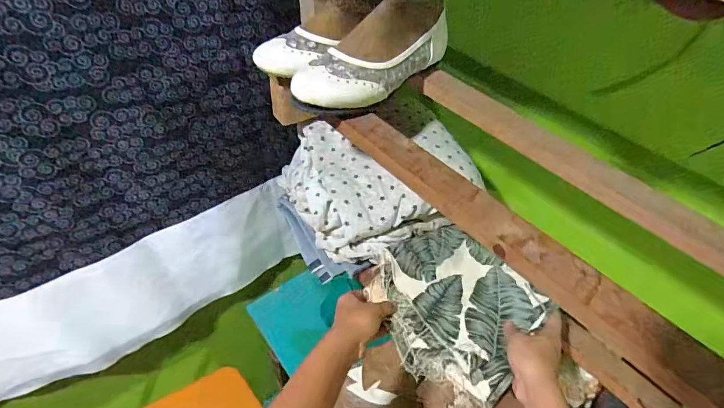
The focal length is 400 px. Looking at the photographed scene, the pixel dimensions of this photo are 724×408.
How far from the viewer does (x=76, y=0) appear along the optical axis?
1.422 feet

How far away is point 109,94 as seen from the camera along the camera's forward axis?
495mm

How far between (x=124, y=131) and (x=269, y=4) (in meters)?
0.255

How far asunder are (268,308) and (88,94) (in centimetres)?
50.9

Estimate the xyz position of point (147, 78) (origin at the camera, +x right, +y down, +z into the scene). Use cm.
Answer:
(-26.9, -15.8, 51.7)

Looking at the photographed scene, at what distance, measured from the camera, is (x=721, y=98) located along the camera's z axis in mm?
456

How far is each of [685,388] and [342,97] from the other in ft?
1.197

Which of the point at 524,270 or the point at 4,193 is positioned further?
the point at 4,193

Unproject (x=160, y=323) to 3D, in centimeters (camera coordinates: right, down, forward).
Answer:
(-38.7, 23.0, 79.2)

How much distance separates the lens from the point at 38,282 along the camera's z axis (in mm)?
569

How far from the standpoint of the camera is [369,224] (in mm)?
536

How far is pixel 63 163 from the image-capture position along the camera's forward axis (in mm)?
505

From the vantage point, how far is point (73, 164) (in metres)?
0.514

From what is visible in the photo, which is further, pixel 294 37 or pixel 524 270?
pixel 294 37

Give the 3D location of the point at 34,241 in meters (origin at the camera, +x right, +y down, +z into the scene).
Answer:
(-0.423, 0.049, 0.537)

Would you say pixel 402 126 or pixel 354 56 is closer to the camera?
pixel 354 56

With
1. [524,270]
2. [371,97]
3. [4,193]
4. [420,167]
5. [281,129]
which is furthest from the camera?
[281,129]

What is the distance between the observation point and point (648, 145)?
0.551 meters

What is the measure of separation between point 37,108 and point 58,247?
0.643 feet

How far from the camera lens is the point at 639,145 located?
562 mm

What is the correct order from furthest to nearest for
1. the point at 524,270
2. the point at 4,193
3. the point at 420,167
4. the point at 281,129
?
the point at 281,129, the point at 4,193, the point at 420,167, the point at 524,270

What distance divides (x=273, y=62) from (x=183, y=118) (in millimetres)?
194

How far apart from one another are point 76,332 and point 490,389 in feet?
2.251
